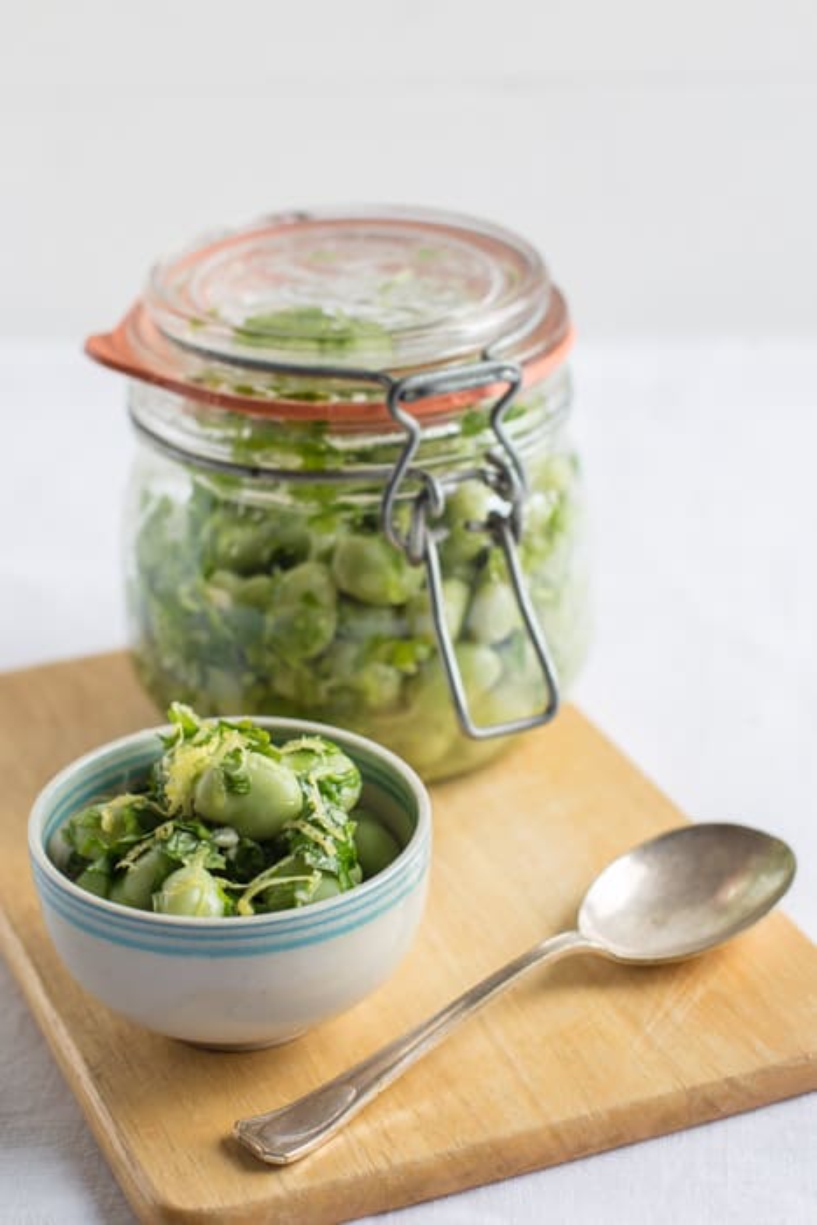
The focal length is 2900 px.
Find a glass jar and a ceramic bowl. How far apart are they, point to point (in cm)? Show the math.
Glass jar: at (356, 478), depth: about 66.4 cm
Ceramic bowl: at (235, 952), depth: about 57.7 cm
Gap across the image: about 10.1 cm
Depth gap = 66.4 - 57.7 = 8.7 cm
Straight-line distance = sqrt(gap across the image^2 + depth gap^2) = sqrt(10.1^2 + 8.7^2) = 13.3 cm
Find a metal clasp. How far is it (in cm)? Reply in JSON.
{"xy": [495, 522], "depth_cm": 66.9}
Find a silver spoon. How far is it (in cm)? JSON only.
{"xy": [613, 924], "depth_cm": 64.4}
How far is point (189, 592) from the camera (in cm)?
68.3
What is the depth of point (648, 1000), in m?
0.63
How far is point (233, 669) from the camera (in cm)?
68.2
